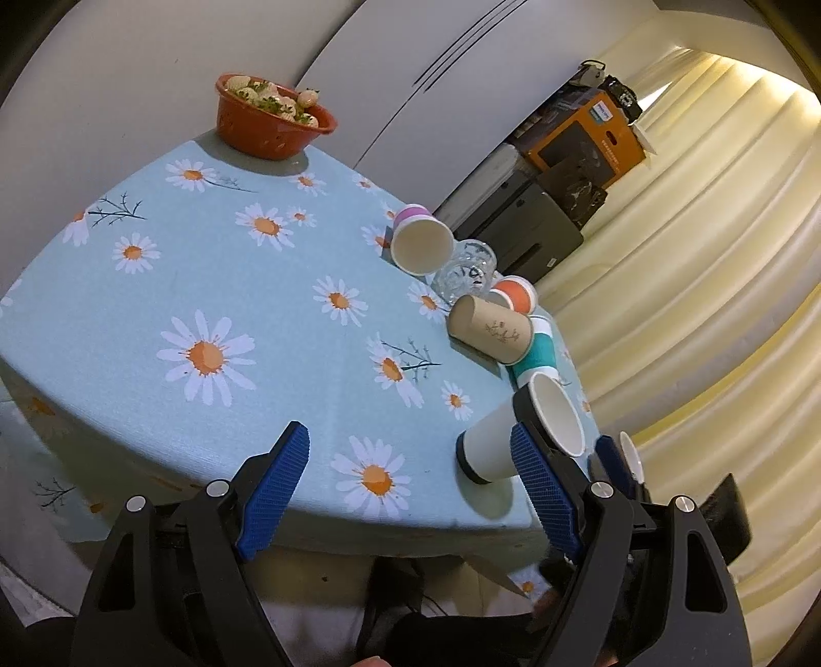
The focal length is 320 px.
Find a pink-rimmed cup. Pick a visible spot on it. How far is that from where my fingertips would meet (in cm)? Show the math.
Where the fingertips would meet: at (411, 426), depth ≈ 13.1 cm
Pink-rimmed cup: at (423, 241), depth ≈ 36.1 cm
Forward = object depth - fingertip depth = 36.1 - 13.1 = 23.0 cm
Right of the fingertips ≈ 1.3 cm
Down from the fingertips ≈ -15.5 cm
Total distance = √(forward² + right² + down²) = √(23.0² + 1.3² + (-15.5)²) = 27.8 cm
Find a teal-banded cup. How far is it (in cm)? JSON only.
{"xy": [540, 359], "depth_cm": 37.9}
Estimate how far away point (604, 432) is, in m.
0.892
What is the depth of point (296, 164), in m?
0.370
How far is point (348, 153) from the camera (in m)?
1.392
